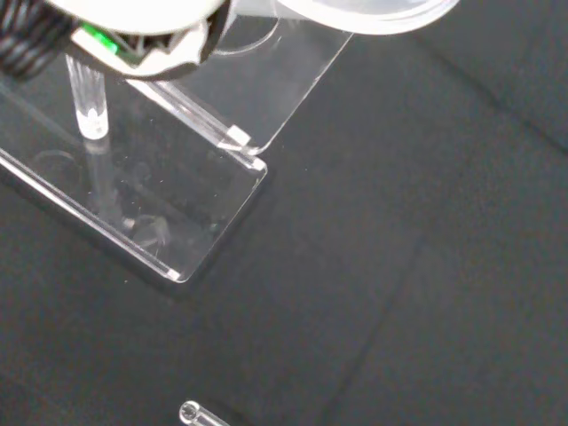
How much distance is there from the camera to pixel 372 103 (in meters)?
0.397

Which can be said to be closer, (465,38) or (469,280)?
(469,280)

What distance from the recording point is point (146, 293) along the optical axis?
315mm

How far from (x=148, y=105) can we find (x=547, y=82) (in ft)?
1.058

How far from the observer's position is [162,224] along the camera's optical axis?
12.94 inches

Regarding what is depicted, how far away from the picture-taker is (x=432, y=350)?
14.01 inches

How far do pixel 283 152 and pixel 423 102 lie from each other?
0.122m

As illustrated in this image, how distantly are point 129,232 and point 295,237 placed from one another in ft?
0.338

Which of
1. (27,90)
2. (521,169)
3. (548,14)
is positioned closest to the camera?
(27,90)

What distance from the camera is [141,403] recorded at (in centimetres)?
29.9

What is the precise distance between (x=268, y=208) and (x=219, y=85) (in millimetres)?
195

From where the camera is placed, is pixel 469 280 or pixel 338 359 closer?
pixel 338 359

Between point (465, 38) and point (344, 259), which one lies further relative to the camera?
point (465, 38)

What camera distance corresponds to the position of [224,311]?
0.325 m

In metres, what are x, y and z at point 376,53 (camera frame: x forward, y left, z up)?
(0.410, -0.068, 0.121)

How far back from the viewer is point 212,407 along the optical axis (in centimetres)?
30.8

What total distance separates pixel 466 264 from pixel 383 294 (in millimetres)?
68

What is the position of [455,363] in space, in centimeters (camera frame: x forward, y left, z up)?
(35.8, -11.1, -9.8)

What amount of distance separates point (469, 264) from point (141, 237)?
0.224 metres

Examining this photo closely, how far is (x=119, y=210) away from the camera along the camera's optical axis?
0.324 meters

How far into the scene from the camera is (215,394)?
12.23 inches

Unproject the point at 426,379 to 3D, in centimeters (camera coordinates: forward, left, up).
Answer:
(34.9, -8.9, -10.6)

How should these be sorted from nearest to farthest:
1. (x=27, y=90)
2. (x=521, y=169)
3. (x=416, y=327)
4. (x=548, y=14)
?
1. (x=27, y=90)
2. (x=416, y=327)
3. (x=521, y=169)
4. (x=548, y=14)
